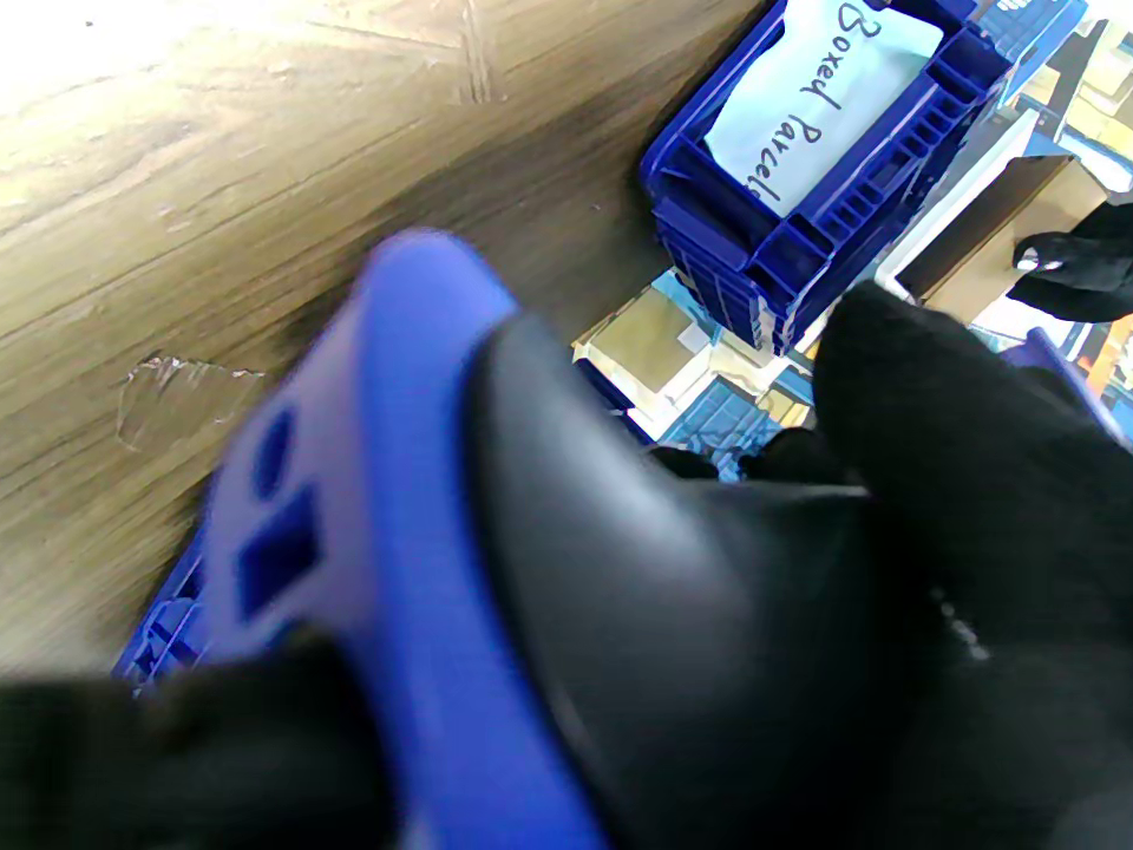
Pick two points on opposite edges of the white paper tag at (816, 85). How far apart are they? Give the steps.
Actual span ≈ 7.9 cm
Opposite edges: (771, 47), (867, 129)
Span in the image = √((867 - 771)² + (129 - 47)²) = 126 px
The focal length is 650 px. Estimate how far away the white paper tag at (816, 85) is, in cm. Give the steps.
Depth = focal length × actual span / span in the image = 650 × 7.9 / 126 = 40.8 cm
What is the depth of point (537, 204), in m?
0.386
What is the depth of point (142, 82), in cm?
17.7
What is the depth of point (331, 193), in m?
0.257
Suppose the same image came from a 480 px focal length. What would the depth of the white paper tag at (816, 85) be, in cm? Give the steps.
Depth = focal length × actual span / span in the image = 480 × 7.9 / 126 = 30.1 cm
